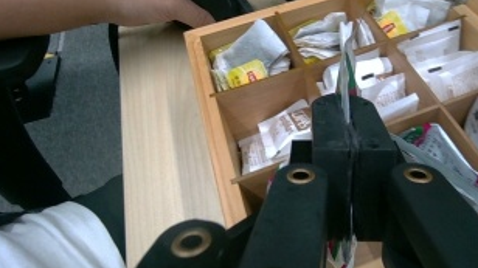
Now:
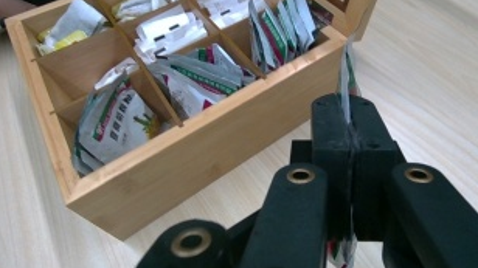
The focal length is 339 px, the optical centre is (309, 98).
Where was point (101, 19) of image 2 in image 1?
[284, 50]
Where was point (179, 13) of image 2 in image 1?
[373, 57]
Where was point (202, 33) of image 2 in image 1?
[413, 100]
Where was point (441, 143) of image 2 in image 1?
out of view
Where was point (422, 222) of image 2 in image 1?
on the gripper
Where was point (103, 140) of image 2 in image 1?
hidden
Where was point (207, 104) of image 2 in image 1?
hidden
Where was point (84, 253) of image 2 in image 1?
out of view
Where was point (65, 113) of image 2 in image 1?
[246, 183]
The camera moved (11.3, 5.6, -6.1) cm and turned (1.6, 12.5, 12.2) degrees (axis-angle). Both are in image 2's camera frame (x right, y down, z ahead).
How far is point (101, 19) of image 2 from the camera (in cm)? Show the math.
Match in image 1: (284, 50)
Lens distortion: small
Without the rotation = (284, 50) rotated by (-1.6, -12.5, -12.2) degrees = (199, 72)
Shift in x = 199 − 101 = 98 px
Pixels from centre = 199 − 309 = -110 px
Depth = (focal length × move right − pixels from centre × move ahead) / shift = (339 × 11.3 − (-110) × (-6.1)) / 98 = (3830.7 − 671) / 98 = 3159.7 / 98 = 32.2 cm
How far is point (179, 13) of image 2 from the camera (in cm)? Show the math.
Match in image 1: (373, 57)
Lens distortion: small
Without the rotation = (373, 57) rotated by (-1.6, -12.5, -12.2) degrees = (290, 62)
Shift in x = 290 − 179 = 111 px
Pixels from centre = 290 − 309 = -19 px
Depth = (focal length × move right − pixels from centre × move ahead) / shift = (339 × 11.3 − (-19) × (-6.1)) / 111 = (3830.7 − 115.9) / 111 = 3714.8 / 111 = 33.5 cm
